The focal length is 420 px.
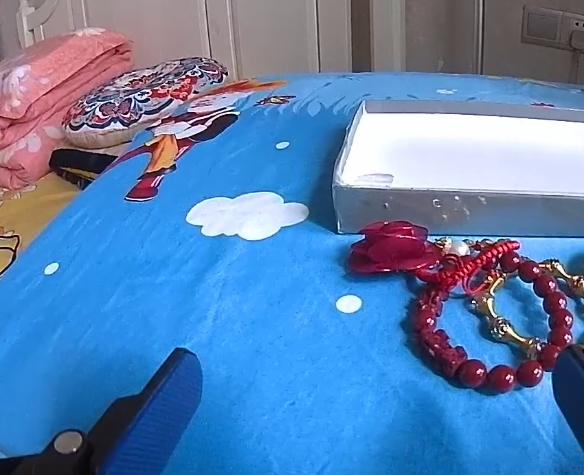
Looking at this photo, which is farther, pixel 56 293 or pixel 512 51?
pixel 512 51

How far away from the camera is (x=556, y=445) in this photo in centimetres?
12.2

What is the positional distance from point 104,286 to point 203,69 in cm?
66.7

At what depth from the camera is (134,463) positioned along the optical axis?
7.6cm

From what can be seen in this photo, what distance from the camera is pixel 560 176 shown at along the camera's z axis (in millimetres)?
276

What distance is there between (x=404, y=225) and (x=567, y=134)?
244 millimetres

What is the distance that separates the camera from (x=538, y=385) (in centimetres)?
14.6

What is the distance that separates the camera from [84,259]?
10.85 inches

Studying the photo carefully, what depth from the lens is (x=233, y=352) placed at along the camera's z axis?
0.192m

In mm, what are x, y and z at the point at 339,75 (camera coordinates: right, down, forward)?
(59, -219, 545)

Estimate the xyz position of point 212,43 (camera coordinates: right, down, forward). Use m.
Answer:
(-0.231, -0.510, 1.042)

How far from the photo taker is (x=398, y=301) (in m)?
0.204

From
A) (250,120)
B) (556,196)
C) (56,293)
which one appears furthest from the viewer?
(250,120)

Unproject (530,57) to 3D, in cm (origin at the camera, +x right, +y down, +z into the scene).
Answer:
(50.3, -40.0, 75.6)

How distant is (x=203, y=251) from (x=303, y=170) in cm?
11.6

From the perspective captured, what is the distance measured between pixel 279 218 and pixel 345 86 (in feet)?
0.983

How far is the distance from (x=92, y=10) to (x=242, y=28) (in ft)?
2.058

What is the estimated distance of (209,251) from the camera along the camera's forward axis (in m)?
0.262

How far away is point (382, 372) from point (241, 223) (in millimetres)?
149

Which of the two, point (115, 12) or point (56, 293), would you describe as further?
point (115, 12)

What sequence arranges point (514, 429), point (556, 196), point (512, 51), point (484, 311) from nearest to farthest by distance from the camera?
1. point (514, 429)
2. point (484, 311)
3. point (556, 196)
4. point (512, 51)

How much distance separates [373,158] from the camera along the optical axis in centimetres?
32.6
